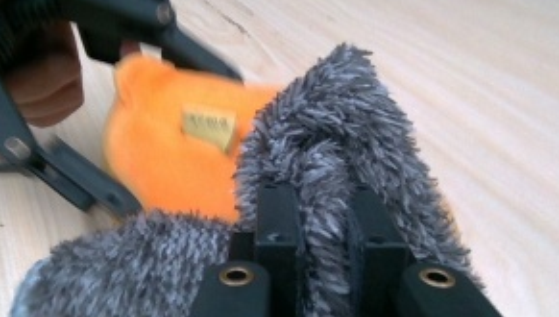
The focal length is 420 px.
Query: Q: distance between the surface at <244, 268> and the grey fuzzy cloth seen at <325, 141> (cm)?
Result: 4.8 cm
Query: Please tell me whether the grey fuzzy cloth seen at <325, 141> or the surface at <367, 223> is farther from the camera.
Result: The grey fuzzy cloth seen at <325, 141>
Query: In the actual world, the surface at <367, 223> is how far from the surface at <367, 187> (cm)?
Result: 1.9 cm
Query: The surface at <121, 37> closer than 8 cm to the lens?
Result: No
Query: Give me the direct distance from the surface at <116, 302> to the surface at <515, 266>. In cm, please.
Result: 19.8 cm
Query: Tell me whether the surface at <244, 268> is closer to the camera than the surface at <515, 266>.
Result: Yes
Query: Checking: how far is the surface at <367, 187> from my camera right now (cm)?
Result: 9.6 cm
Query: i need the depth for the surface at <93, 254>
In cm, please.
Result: 9.6 cm
